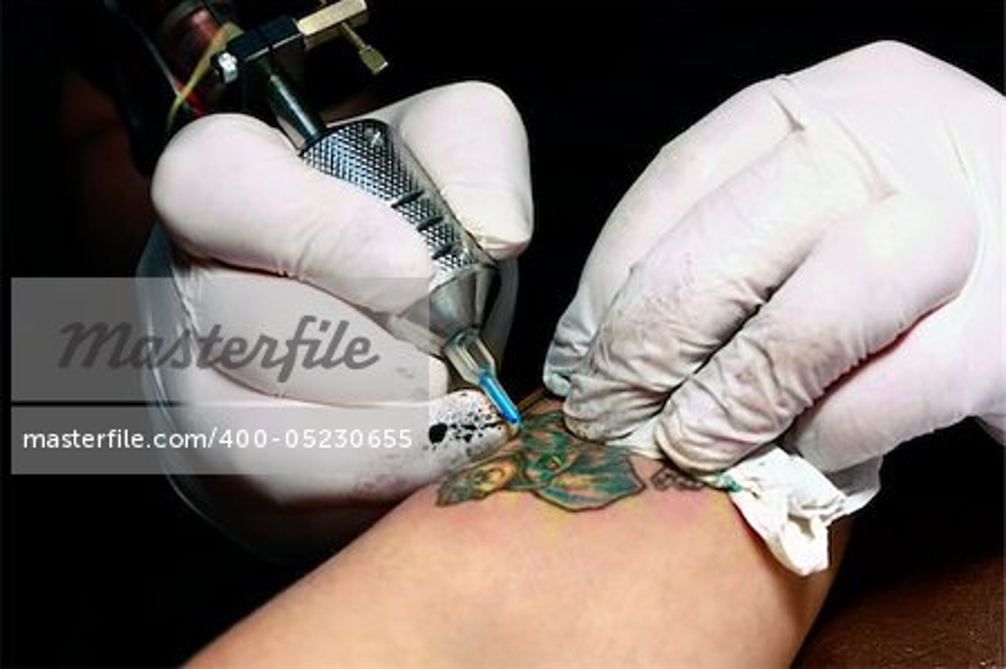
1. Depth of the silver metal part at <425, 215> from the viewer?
0.453 metres
